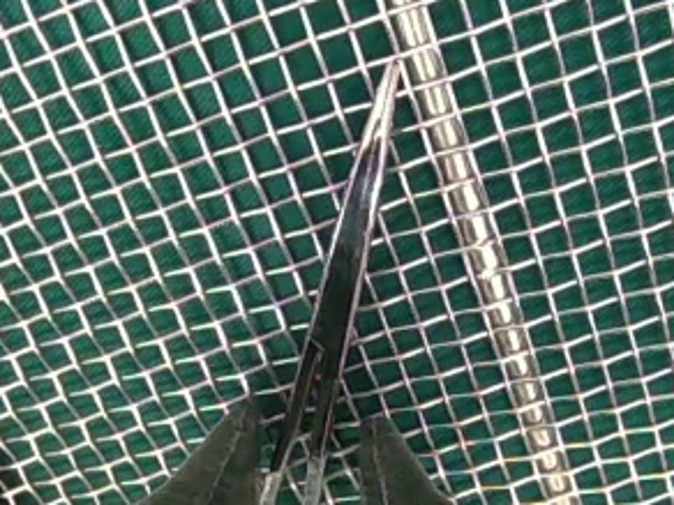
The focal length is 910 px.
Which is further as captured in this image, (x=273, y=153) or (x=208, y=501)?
(x=273, y=153)

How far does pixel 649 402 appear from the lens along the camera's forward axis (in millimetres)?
143

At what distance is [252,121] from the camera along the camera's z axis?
132 millimetres

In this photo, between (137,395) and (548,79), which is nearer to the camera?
(548,79)

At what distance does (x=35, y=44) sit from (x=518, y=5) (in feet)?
0.220

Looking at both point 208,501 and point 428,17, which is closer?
point 208,501

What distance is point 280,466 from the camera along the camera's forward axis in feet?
0.498

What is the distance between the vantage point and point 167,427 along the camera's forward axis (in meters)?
0.152

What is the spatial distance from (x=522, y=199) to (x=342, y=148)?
0.027 m

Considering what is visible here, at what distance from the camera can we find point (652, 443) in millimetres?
147

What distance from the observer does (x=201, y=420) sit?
151 mm

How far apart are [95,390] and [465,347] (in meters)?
0.062

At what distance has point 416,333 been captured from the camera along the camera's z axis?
0.142 metres

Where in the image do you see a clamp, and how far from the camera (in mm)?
(340,266), 138 mm

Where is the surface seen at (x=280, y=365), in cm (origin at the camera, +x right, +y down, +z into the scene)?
(-0.9, 1.8, 14.6)

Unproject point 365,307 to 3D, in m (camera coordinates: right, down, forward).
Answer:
(0.005, 0.009, 0.141)

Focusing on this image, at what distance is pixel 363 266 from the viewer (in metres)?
0.137

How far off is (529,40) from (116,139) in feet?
0.198
